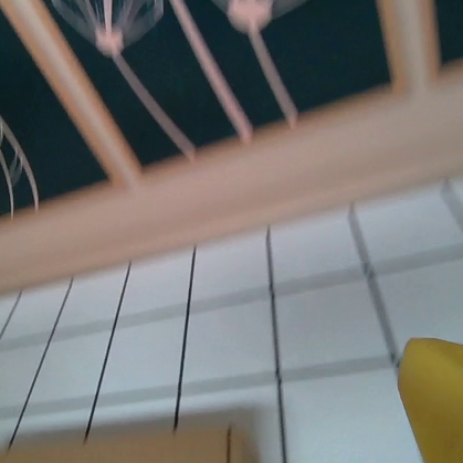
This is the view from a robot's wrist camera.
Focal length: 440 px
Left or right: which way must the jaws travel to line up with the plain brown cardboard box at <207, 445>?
right
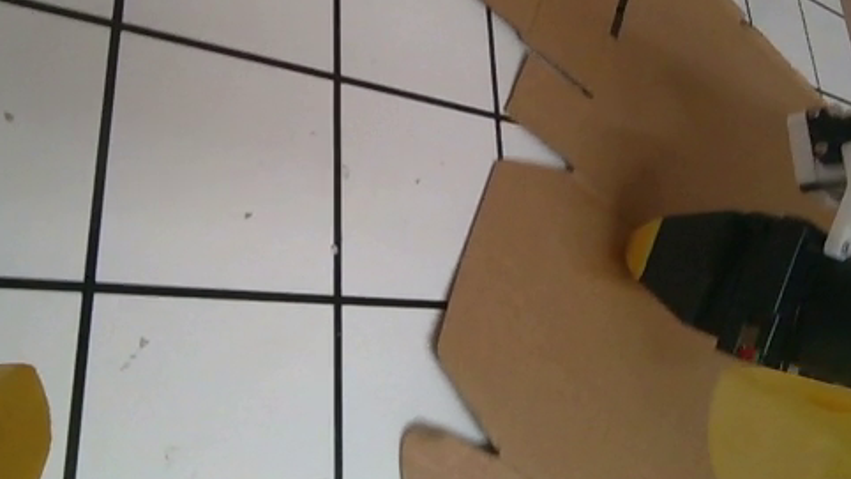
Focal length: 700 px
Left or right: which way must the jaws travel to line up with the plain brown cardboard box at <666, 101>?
right
